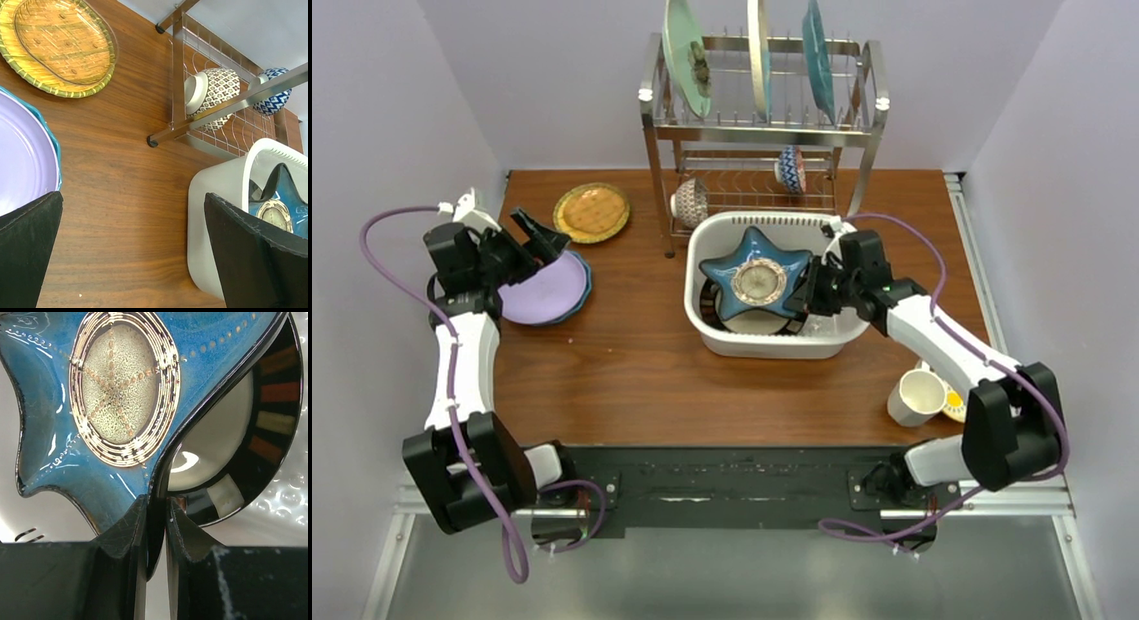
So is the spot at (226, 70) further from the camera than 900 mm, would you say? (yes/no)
No.

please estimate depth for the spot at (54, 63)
354 mm.

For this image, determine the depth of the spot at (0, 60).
319 mm.

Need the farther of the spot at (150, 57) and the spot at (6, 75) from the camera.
The spot at (150, 57).

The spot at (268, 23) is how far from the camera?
543 mm.

